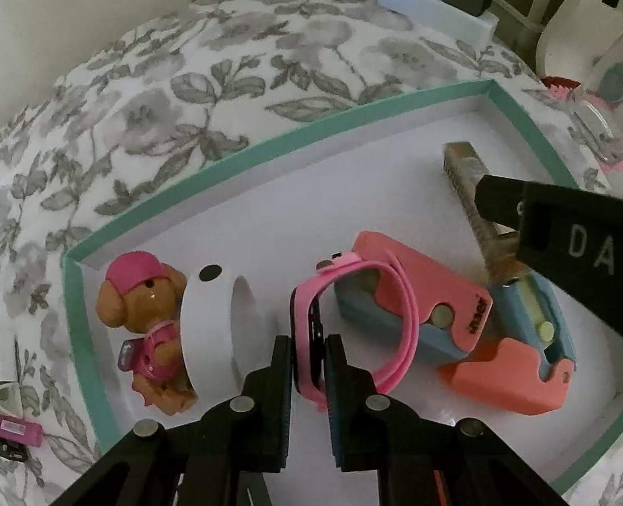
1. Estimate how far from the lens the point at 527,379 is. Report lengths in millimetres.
Around 106 millimetres
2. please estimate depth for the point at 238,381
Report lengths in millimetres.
Around 102 millimetres
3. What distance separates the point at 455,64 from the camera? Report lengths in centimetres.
Around 19.9 centimetres
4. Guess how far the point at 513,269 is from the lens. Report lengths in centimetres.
Around 10.8 centimetres
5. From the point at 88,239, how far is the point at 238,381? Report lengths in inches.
Around 4.6 inches
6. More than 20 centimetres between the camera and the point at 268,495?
Nope
